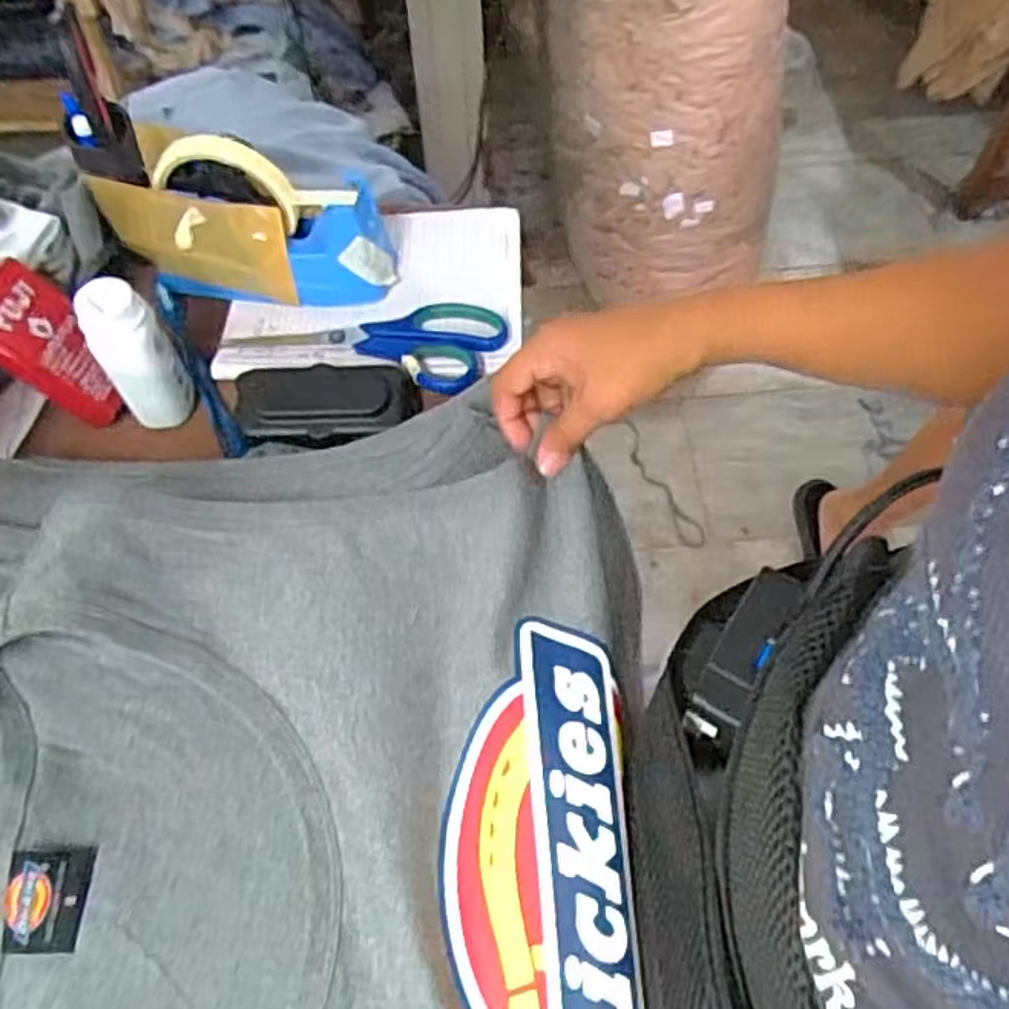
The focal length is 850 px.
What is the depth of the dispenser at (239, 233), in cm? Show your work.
Edge pixels: (84, 173), (396, 270)
Actual span: about 21.8 cm
Span in the image = sqrt((396 - 84)^2 + (270 - 173)^2) = 327 px
Distance from the camera = focal length * actual span / span in the image = 850 * 21.8 / 327 = 56.7 cm
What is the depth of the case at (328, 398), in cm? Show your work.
Edge pixels: (234, 410), (421, 397)
Actual span: about 11.9 cm
Span in the image = sqrt((421 - 234)^2 + (410 - 397)^2) = 187 px
Distance from the camera = focal length * actual span / span in the image = 850 * 11.9 / 187 = 54.1 cm
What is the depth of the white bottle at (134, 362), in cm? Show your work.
Edge pixels: (94, 279), (175, 428)
Actual span: about 10.2 cm
Span in the image = sqrt((175 - 94)^2 + (428 - 279)^2) = 170 px
Distance from the camera = focal length * actual span / span in the image = 850 * 10.2 / 170 = 51.0 cm
